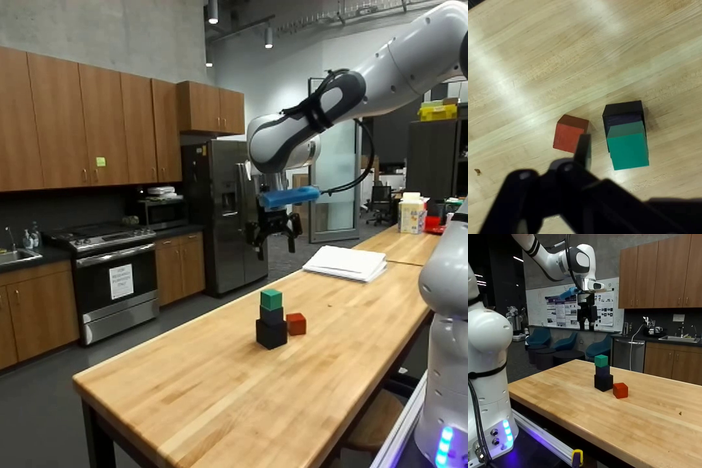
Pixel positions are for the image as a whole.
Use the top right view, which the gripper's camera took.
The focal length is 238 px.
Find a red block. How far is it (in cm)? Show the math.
Position in the image: (568, 135)
Opposite edges: (565, 151), (574, 116)
Apparent size = sqrt((574 - 565)**2 + (151 - 116)**2) = 36 px
Actual size ~ 6.6 cm
Depth = focal length * actual size / apparent size = 238 * 6.6 / 36 = 43.6 cm
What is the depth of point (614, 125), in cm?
33.1
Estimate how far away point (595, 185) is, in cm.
9.3
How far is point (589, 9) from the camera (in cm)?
39.5
